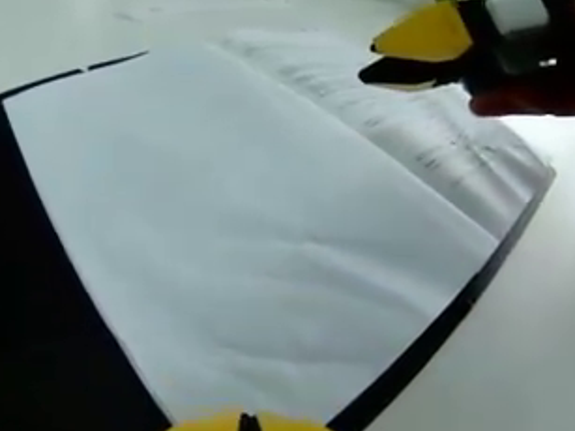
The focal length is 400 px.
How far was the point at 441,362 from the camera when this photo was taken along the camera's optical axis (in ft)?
0.498

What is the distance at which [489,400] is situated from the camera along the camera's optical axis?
14.2 centimetres

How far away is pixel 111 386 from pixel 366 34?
1.695 feet

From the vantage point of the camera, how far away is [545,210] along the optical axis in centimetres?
26.5

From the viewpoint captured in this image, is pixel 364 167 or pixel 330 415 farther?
pixel 364 167

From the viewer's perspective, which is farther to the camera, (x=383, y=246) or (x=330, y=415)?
(x=383, y=246)

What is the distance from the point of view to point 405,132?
0.272 m

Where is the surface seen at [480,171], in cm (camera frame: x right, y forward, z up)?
(13.8, 25.6, 3.2)

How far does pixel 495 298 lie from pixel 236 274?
0.444 ft

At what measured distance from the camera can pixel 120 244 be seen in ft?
0.525

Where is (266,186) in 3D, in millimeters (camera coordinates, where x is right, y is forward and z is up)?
(-11, 203, 15)

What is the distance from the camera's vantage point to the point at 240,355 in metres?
0.135

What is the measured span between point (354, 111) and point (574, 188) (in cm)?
24.0

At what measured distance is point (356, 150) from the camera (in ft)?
0.790

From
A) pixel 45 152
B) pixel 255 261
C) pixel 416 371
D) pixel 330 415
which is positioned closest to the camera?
pixel 330 415

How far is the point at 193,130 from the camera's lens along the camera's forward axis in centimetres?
23.0

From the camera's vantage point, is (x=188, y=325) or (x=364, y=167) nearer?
(x=188, y=325)

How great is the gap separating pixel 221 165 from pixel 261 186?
0.085ft

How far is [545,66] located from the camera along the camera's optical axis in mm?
188

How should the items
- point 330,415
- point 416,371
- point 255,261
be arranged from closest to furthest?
point 330,415, point 416,371, point 255,261

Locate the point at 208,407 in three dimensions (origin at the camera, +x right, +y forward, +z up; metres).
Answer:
(-0.025, 0.119, -0.064)

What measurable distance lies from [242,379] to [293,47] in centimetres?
32.0

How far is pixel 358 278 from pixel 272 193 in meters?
0.062
